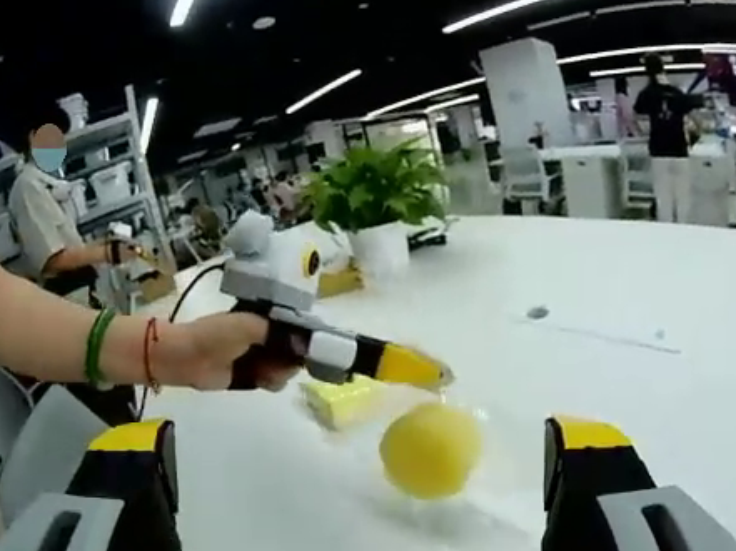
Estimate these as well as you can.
object width the green plant located at (374, 187) ... 0.18 m.
proximity winner the yellow silicone block located at (341, 404) vs the green plant located at (374, 187) ... The yellow silicone block.
